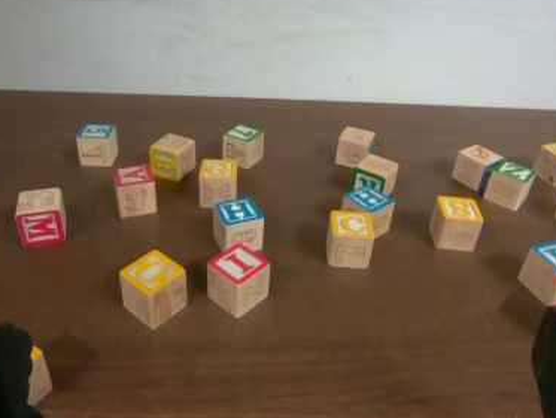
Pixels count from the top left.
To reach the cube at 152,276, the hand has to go left.
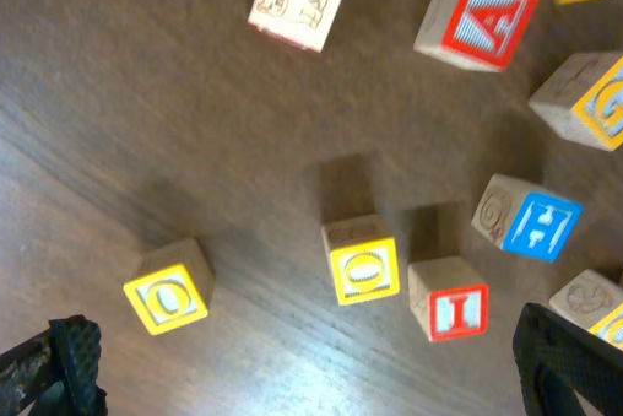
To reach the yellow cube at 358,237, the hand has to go right.
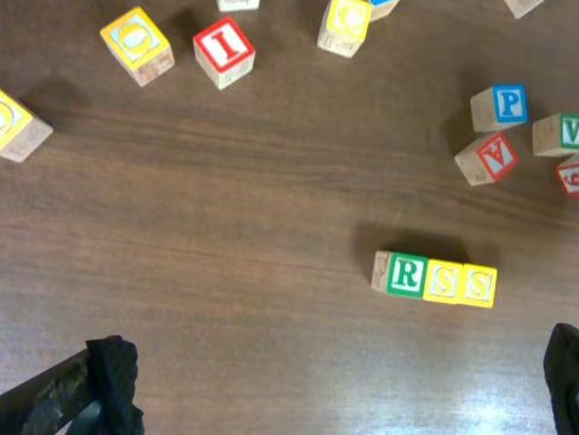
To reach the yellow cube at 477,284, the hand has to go right.
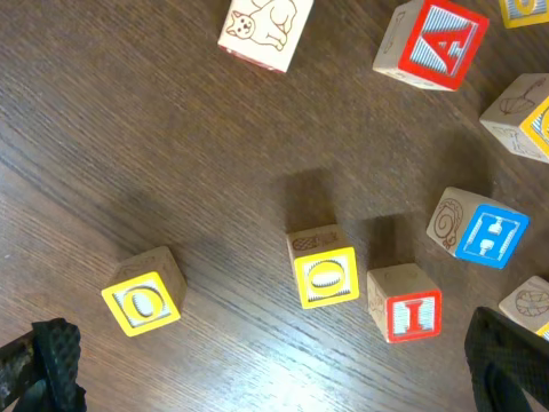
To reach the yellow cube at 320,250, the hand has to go right.
